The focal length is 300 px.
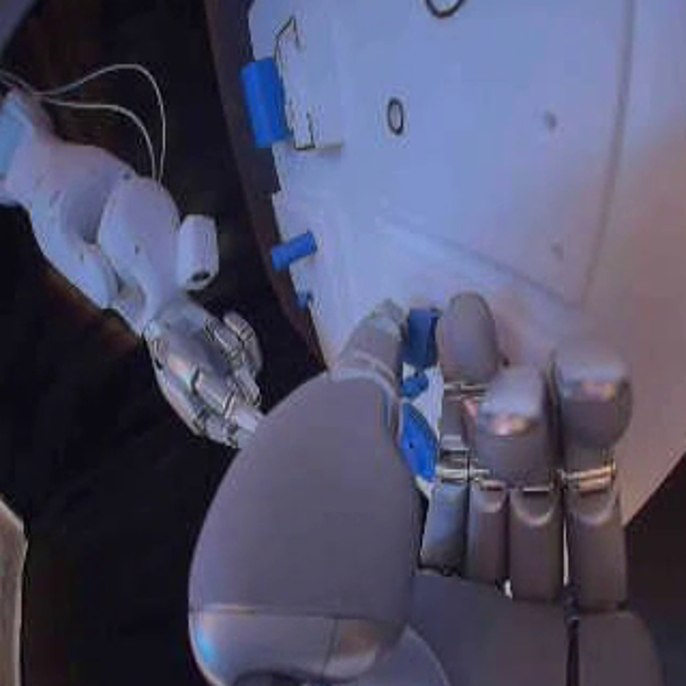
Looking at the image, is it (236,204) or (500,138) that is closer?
(500,138)

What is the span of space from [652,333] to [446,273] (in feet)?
0.294

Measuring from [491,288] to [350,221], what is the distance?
0.395 feet

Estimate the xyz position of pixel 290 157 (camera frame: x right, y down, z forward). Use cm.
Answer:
(-5.5, -14.3, 26.9)

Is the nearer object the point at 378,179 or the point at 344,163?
the point at 378,179

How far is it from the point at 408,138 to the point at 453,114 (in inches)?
1.11

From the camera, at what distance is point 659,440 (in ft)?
0.179

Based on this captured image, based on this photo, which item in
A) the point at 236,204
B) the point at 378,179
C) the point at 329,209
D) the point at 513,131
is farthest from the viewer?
the point at 236,204

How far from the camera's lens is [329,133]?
17.0 centimetres

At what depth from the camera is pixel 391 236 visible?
0.164 meters

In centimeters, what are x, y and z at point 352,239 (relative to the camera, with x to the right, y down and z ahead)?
(0.5, -6.0, 20.8)

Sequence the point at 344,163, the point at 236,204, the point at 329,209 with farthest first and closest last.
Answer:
the point at 236,204 > the point at 329,209 > the point at 344,163

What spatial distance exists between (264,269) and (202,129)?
0.276 m

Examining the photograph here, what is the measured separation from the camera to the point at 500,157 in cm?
8.0

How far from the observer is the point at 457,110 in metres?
0.088

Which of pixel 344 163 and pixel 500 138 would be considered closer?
pixel 500 138

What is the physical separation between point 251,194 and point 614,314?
1.805 feet

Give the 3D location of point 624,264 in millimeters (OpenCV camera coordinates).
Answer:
(76, -22, 56)

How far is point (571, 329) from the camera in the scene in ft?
0.259

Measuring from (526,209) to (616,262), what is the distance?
0.031m

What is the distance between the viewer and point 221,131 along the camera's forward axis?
1.700 ft

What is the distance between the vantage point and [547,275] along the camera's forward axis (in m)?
0.078

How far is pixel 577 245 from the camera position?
0.065 metres
